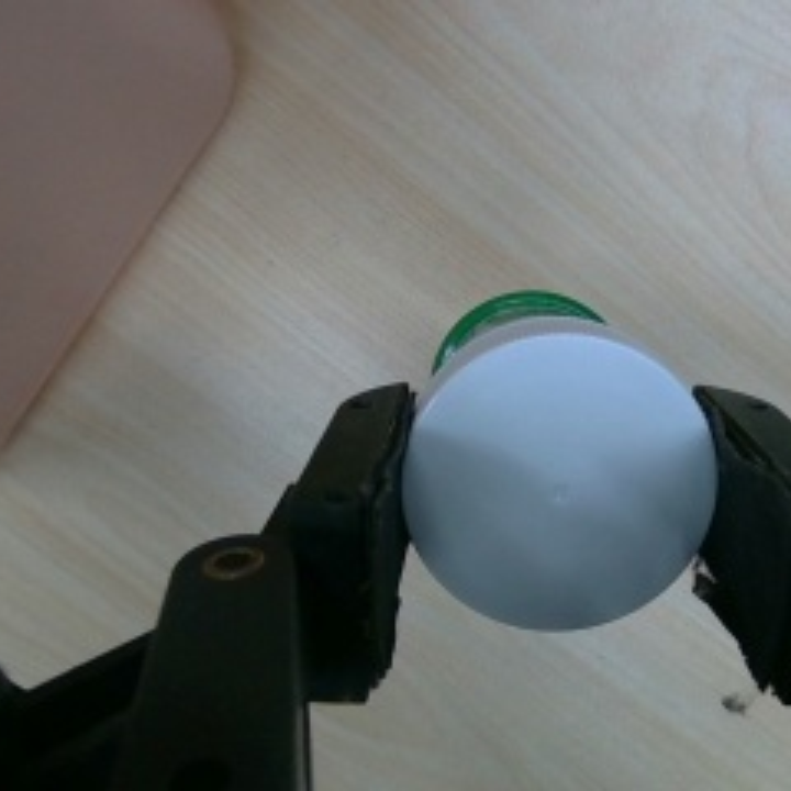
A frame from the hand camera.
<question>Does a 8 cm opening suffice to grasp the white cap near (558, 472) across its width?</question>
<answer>Yes</answer>
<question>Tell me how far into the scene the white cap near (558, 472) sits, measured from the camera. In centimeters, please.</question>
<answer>9 cm</answer>
